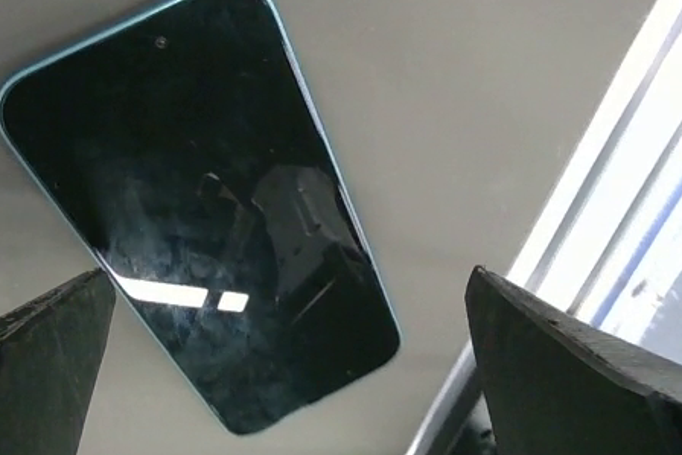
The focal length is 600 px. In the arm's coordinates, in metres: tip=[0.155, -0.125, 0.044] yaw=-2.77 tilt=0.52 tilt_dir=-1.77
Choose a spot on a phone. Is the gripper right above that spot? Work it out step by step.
Phone: pixel (171, 133)
Going straight down, the gripper lands at: (259, 229)
Gap right in the picture ≈ -0.023 m
Gap up in the picture ≈ 0.032 m
Picture right, in the arm's axes = (cos(yaw), sin(yaw)) = (cos(-2.77), sin(-2.77)) = (-0.932, -0.363)
Picture up, in the arm's axes = (-sin(yaw), cos(yaw)) = (0.363, -0.932)
Move = gap right × picture right + gap up × picture up = -0.023 × (-0.932, -0.363) + 0.032 × (0.363, -0.932) = (0.033, -0.021) m
New position = tip + move = (0.155, -0.125) + (0.033, -0.021) = (0.188, -0.146) m
Length of the move = √(0.033² + (-0.021)²) = 0.039 m
Lined up (within 0.02 m)? 0.039 ≥ 0.02, so no
